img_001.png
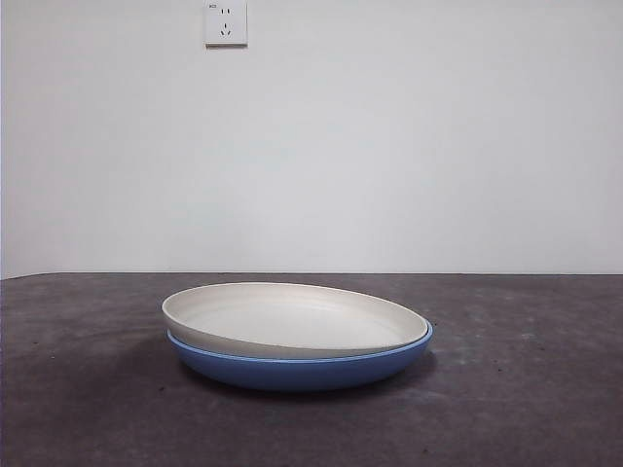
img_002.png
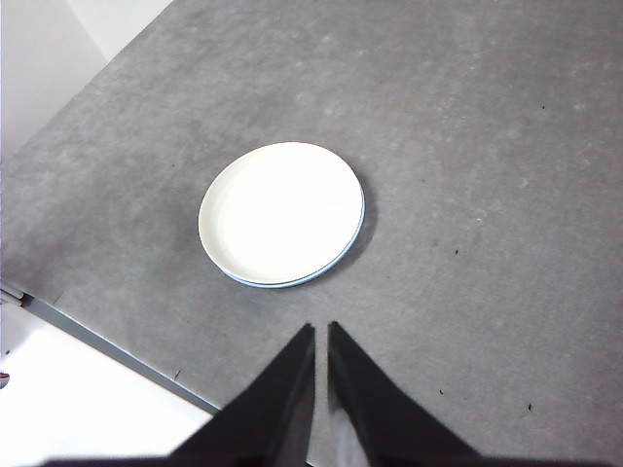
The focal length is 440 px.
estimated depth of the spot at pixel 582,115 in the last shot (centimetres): 53.6
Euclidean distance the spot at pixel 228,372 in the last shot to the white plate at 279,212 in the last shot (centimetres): 19.9
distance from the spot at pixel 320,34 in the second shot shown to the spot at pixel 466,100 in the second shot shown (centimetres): 30.2
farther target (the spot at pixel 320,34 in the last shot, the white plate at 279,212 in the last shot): spot at pixel 320,34 in the last shot
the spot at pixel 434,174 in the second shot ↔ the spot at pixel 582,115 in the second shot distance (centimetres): 19.0
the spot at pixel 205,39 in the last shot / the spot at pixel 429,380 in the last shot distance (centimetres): 73.1
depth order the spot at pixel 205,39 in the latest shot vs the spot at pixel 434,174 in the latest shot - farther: spot at pixel 205,39 in the latest shot
